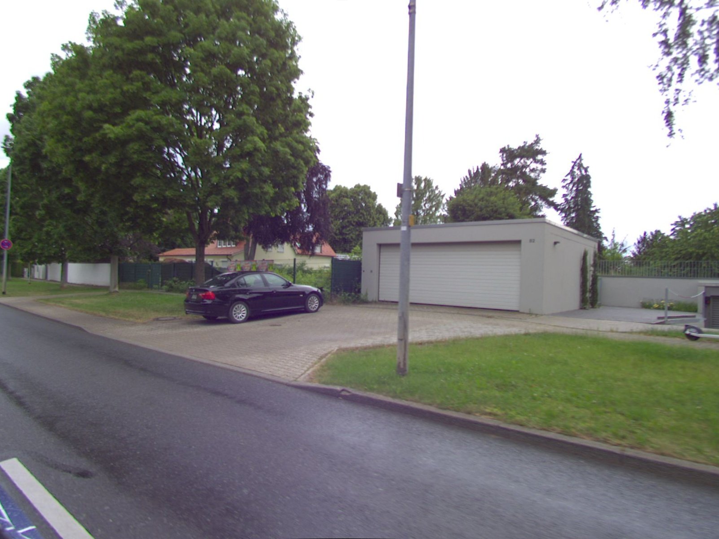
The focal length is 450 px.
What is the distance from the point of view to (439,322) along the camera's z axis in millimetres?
12618

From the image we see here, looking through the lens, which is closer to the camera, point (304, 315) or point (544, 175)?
point (304, 315)

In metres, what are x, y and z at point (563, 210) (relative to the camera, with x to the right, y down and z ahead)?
(23.67, -6.66, 52.79)

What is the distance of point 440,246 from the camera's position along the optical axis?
56.8 ft

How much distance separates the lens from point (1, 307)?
22059 millimetres

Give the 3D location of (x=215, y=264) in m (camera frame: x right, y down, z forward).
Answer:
(-16.86, -0.57, 52.11)

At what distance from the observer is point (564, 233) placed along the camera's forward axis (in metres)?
16.7

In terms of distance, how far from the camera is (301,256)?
1903 inches

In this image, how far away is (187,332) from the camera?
11.7 m

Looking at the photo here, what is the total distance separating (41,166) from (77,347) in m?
14.3

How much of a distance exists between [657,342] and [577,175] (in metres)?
50.6

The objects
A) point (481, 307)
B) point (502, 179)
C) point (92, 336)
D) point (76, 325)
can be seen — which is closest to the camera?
point (92, 336)

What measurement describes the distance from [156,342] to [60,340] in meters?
2.80

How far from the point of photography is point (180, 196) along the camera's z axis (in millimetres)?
13592

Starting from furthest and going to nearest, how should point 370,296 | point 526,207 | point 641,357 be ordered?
point 526,207 → point 370,296 → point 641,357

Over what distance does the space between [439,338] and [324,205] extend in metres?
36.0

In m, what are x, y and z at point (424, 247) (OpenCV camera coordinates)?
(2.55, -0.85, 17.73)

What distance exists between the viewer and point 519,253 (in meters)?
15.5

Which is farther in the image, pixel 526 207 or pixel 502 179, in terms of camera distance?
pixel 502 179

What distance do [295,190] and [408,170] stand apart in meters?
10.7

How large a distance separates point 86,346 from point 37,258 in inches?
943

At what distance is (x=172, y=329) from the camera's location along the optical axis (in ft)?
39.6

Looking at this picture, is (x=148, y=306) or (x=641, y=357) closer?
(x=641, y=357)
